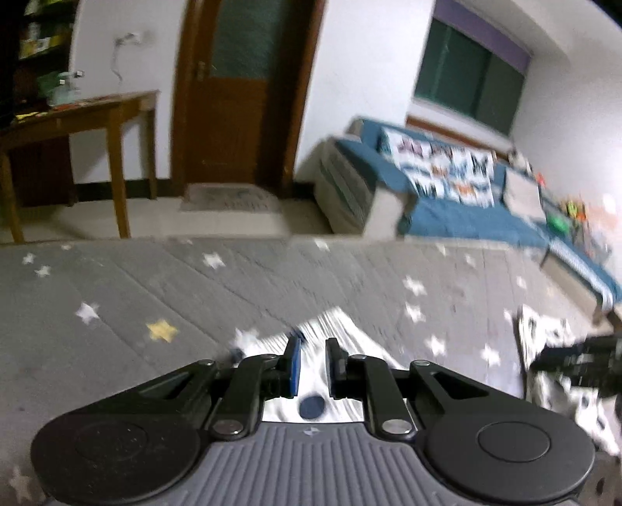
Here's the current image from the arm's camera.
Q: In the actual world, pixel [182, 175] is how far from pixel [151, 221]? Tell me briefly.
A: Best guess: 43 cm.
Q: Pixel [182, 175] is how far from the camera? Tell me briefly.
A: Looks like 179 cm.
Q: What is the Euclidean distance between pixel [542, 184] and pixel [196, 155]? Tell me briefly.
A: Somewhere around 344 cm.
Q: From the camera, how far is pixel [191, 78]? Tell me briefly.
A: Close to 149 cm.
